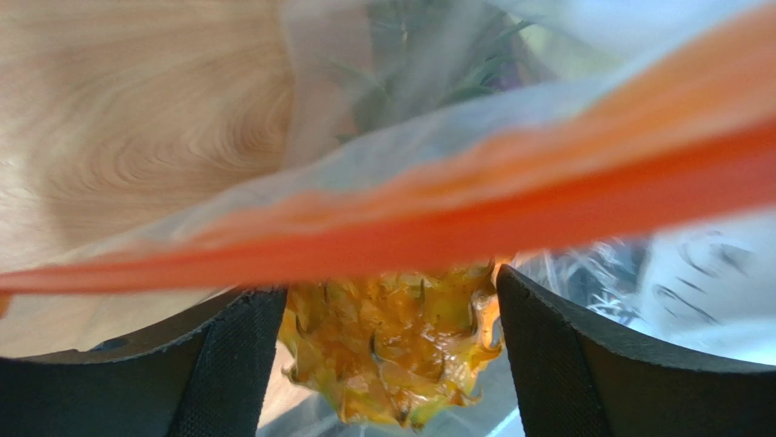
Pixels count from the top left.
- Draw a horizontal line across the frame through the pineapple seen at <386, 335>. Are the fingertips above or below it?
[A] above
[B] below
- [A] above
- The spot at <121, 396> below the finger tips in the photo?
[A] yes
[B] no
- [A] yes
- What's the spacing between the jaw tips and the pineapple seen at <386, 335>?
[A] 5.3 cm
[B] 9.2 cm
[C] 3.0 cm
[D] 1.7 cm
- [C] 3.0 cm
